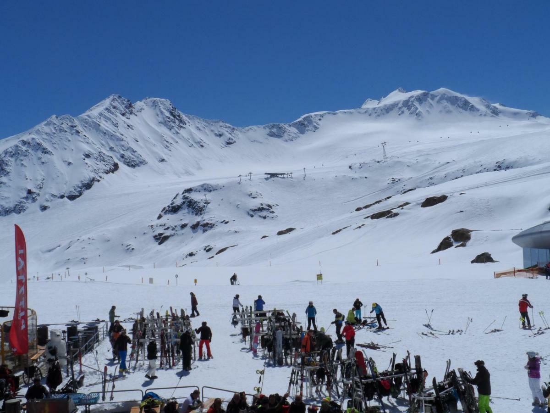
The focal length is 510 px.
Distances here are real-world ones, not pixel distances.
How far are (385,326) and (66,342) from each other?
1118 cm

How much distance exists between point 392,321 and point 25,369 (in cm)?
1284

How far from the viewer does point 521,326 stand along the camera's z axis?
17578 mm

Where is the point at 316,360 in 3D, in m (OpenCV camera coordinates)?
(1.14, 4.21, 14.00)

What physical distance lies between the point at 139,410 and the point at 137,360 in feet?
18.9

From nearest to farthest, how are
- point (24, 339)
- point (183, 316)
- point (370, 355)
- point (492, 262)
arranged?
point (24, 339)
point (370, 355)
point (183, 316)
point (492, 262)

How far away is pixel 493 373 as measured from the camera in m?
13.3

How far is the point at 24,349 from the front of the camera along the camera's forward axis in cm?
1319

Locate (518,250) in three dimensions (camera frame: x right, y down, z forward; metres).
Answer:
(19.59, 3.53, 41.16)

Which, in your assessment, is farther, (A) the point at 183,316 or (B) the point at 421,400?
(A) the point at 183,316

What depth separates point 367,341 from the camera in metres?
17.5

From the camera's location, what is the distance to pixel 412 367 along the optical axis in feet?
46.1

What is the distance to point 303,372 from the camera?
1300 cm

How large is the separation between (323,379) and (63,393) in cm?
638

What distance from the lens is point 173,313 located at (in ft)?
70.3

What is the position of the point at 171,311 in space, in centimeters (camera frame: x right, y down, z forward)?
(-424, 428, 2089)

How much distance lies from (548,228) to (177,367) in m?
28.8

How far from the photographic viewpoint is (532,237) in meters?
35.3

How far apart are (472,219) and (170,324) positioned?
1787 inches

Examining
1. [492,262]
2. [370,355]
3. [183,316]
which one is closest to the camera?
[370,355]

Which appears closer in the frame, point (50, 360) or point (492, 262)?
point (50, 360)

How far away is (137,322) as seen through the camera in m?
17.8
